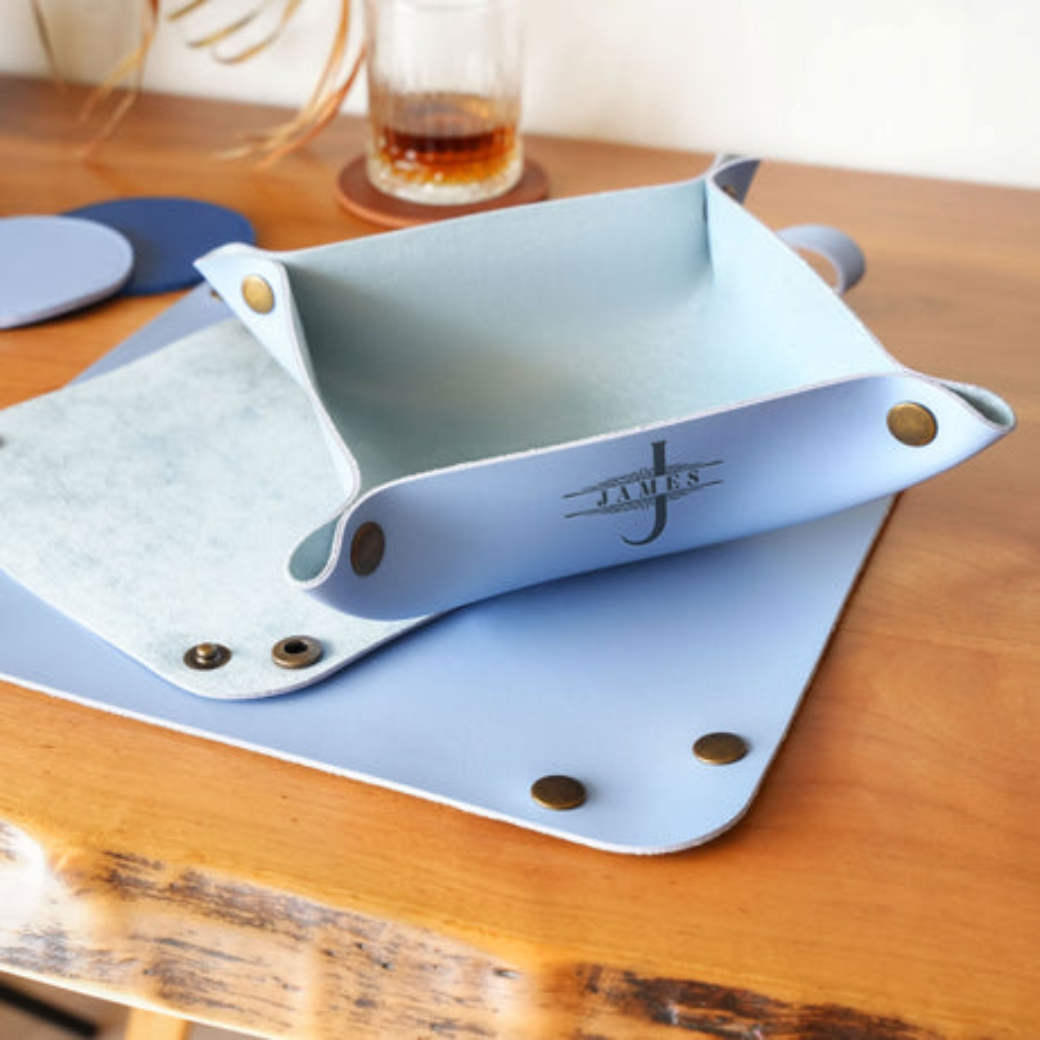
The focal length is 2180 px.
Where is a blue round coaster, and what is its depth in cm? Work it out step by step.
Location: (168, 236)
Opposite edges: (68, 213), (254, 240)
Apparent span = √((254 - 68)² + (240 - 213)²) = 188 px
Real span ≈ 8.7 cm
Distance = focal length × real span / apparent span = 2180 × 8.7 / 188 = 100.9 cm
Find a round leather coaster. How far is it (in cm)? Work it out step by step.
Location: (419, 211)
Opposite edges: (340, 202), (548, 193)
Apparent span = √((548 - 340)² + (202 - 193)²) = 208 px
Real span ≈ 10.0 cm
Distance = focal length × real span / apparent span = 2180 × 10.0 / 208 = 104.8 cm
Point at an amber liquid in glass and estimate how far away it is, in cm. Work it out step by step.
Location: (444, 148)
Opposite edges: (374, 143), (521, 152)
Apparent span = √((521 - 374)² + (152 - 143)²) = 147 px
Real span ≈ 7.0 cm
Distance = focal length × real span / apparent span = 2180 × 7.0 / 147 = 103.8 cm
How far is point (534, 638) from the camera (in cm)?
76.7
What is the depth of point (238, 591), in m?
0.780
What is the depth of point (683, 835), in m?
0.701
